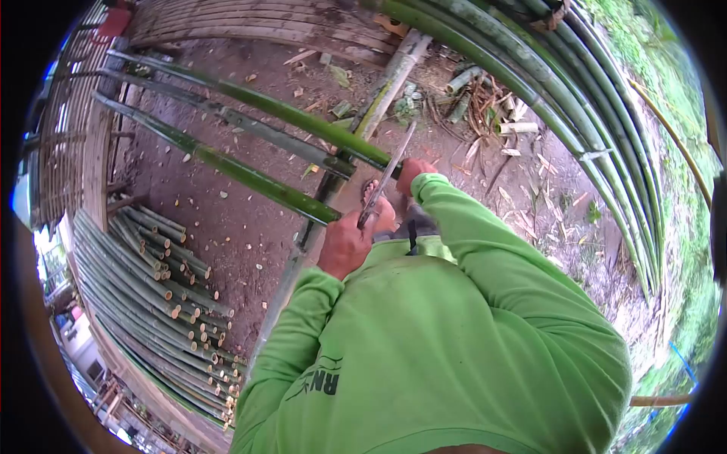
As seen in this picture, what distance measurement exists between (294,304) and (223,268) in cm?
132.0

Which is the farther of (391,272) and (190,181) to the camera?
(190,181)

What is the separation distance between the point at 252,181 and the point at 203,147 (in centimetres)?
22.1

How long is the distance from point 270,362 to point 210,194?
135.6 centimetres

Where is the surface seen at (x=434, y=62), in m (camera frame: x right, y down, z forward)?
(0.177, -0.456, 0.505)

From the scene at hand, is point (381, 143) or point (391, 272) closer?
point (391, 272)

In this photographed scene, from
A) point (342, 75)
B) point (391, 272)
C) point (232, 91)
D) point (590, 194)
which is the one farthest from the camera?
point (590, 194)

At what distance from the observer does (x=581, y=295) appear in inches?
5.94

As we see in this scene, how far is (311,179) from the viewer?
1.179m

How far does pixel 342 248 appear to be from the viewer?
13.80 inches

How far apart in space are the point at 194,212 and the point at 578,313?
69.48 inches

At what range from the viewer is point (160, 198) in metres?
1.217

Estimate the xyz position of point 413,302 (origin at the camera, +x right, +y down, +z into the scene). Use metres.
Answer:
(0.049, 0.085, 0.254)

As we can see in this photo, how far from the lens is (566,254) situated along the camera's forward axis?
129.6 cm

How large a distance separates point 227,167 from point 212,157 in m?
0.066

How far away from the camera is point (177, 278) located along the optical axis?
44.07 inches

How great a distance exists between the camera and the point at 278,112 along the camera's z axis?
49.6 cm

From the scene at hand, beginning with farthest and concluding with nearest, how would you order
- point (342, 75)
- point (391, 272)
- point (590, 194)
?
1. point (590, 194)
2. point (342, 75)
3. point (391, 272)

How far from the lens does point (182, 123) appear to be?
3.554 feet

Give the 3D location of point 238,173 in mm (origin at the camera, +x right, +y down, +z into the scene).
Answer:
(-360, -149, 553)

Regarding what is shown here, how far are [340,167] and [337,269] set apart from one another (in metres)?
0.285

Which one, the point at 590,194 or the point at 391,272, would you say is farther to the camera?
the point at 590,194

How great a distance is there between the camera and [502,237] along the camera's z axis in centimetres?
26.6
